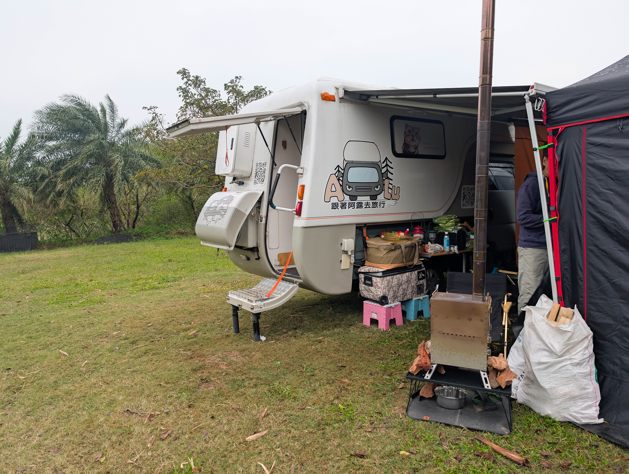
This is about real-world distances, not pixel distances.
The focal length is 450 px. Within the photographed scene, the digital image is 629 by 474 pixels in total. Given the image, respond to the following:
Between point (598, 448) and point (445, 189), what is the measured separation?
13.3 ft

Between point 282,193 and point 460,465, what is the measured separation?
3.80 metres

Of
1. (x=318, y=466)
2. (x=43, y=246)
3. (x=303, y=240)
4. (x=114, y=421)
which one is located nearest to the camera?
(x=318, y=466)

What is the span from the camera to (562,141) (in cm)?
352

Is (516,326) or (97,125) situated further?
(97,125)

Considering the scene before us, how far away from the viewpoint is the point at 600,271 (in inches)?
130

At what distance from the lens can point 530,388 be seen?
340 cm

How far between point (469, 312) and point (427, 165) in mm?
3242

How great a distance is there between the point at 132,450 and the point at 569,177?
3.75m

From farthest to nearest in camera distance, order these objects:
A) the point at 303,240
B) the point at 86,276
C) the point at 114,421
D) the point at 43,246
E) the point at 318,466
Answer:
the point at 43,246 → the point at 86,276 → the point at 303,240 → the point at 114,421 → the point at 318,466

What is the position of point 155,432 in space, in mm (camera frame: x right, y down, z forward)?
(-1173, 1436, 3342)

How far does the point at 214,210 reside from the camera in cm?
557

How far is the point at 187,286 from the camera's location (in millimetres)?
8375

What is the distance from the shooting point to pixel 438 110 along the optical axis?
18.2 ft

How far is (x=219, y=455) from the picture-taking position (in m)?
3.04

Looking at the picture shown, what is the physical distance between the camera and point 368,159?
557 cm

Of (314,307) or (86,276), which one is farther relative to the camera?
(86,276)

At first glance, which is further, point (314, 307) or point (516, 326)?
point (314, 307)

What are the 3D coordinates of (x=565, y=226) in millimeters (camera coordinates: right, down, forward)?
(1947, -80, 3523)

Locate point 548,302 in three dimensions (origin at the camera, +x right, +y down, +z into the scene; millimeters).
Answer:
(1824, 508, 3535)

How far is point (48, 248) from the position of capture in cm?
1578

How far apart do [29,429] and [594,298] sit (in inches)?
171

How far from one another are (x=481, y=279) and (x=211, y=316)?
396 cm
